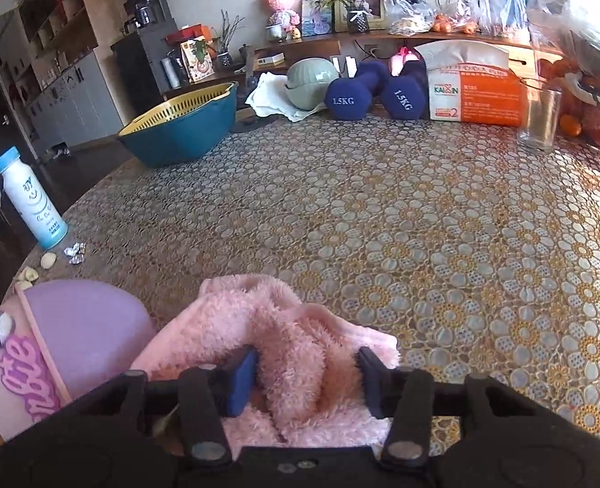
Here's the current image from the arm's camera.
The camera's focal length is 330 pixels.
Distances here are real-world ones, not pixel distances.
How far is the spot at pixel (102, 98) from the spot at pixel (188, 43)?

About 1.22 metres

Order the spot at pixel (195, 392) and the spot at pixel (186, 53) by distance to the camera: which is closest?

The spot at pixel (195, 392)

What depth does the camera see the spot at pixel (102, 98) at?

About 2.52 metres

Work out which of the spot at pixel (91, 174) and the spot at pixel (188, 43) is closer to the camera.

The spot at pixel (188, 43)

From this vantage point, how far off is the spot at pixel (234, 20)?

About 1.90 metres

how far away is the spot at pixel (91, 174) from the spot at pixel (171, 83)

About 0.95 metres

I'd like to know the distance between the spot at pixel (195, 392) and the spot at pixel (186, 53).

About 2.45 metres

